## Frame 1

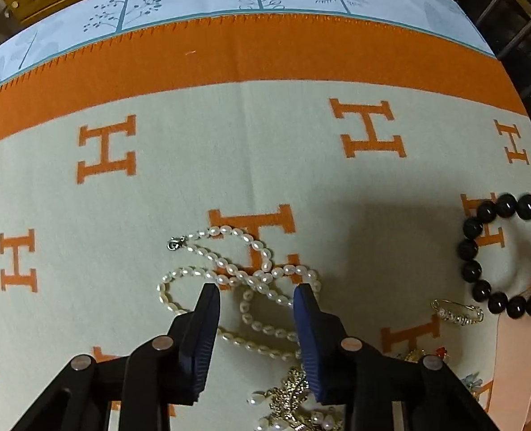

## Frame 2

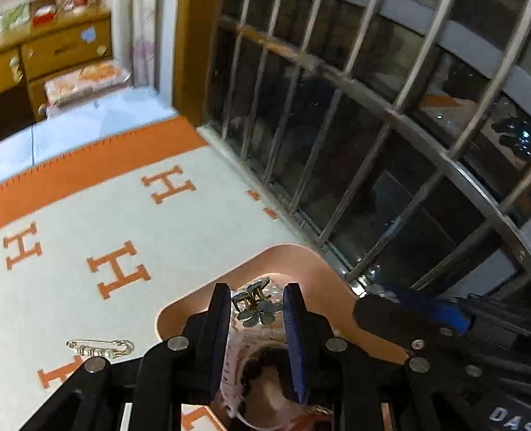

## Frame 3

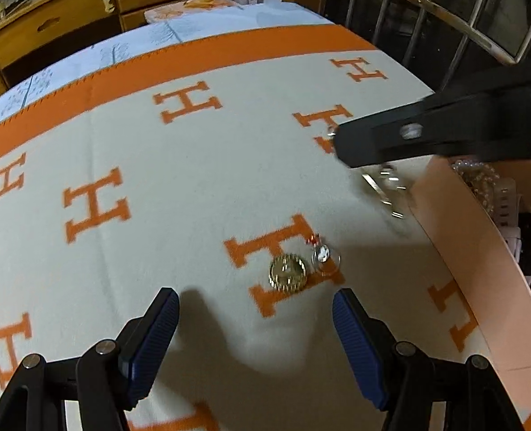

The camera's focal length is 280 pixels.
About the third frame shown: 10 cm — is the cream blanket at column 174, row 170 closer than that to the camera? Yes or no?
No
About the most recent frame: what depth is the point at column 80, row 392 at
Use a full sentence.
The point at column 80, row 392 is at a depth of 4.9 cm.
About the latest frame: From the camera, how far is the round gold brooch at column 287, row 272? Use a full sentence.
The round gold brooch at column 287, row 272 has a depth from the camera of 13.3 cm.
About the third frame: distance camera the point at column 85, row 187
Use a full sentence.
The camera sees the point at column 85, row 187 at a depth of 15.3 cm.
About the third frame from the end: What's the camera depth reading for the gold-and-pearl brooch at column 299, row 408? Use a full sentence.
The gold-and-pearl brooch at column 299, row 408 sits 12.8 cm from the camera.
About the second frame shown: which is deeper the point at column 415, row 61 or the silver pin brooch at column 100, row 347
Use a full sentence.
As for the point at column 415, row 61 and the silver pin brooch at column 100, row 347, the farther away is the point at column 415, row 61.
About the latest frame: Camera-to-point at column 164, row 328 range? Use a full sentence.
The point at column 164, row 328 is at a depth of 9.5 cm.
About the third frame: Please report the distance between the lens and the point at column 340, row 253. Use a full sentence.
Along the camera's viewing axis, the point at column 340, row 253 is 14.0 cm out.
